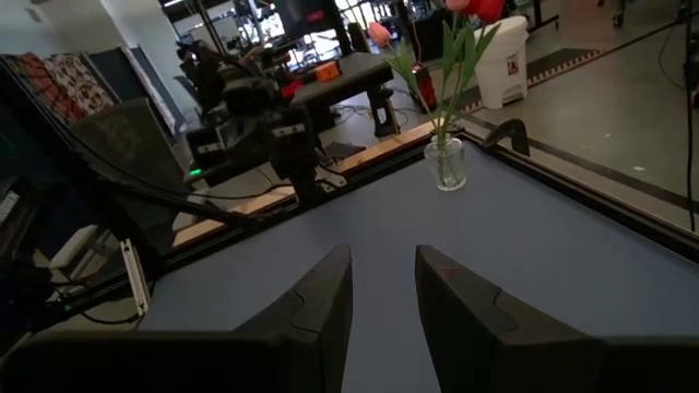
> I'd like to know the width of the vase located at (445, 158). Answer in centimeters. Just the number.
6.0
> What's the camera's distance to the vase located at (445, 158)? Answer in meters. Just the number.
0.628
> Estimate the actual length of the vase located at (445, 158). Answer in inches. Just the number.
3.3
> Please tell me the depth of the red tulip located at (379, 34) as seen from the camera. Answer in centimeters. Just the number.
63.8
